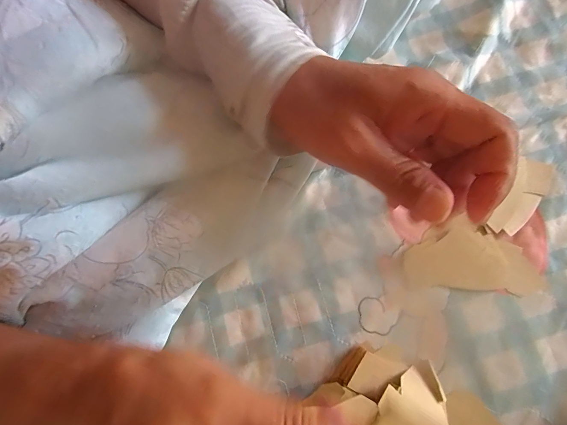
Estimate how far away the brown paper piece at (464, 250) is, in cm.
22.9
